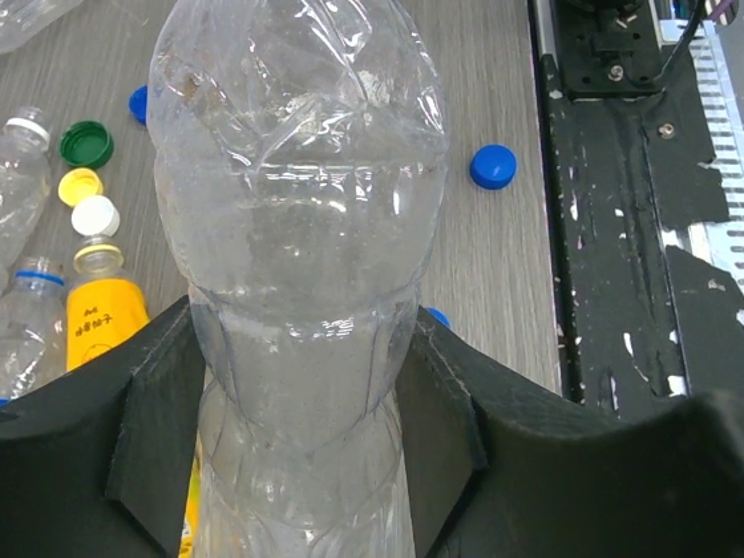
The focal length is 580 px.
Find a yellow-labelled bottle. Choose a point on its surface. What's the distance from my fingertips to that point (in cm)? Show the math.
Where the fingertips would meet: pixel (294, 311), depth ≈ 14.9 cm
Yellow-labelled bottle: pixel (109, 318), depth ≈ 33.2 cm
Ahead = object depth - fingertip depth = 33.2 - 14.9 = 18.3 cm
Right of the fingertips ≈ -11.1 cm
Down from the fingertips ≈ 2.7 cm
Total distance = √(ahead² + right² + down²) = √(18.3² + (-11.1)² + 2.7²) = 21.6 cm
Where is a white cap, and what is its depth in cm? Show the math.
Location: (93, 213)
Opposite edges: (72, 215), (118, 215)
Apparent size = 118 - 72 = 46 px
True size ≈ 3.4 cm
Distance = focal length · true size / apparent size = 580 · 3.4 / 46 = 42.9 cm
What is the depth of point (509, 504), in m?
0.066
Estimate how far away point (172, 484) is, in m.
0.112
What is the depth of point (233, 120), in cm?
9.4
